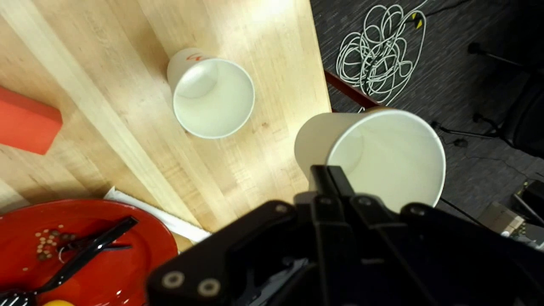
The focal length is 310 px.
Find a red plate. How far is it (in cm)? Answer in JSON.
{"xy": [144, 250], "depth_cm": 44.4}
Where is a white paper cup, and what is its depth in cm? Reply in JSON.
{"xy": [374, 148], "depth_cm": 24.1}
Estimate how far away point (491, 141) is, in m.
2.838
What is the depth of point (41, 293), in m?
0.407
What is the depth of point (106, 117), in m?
0.338
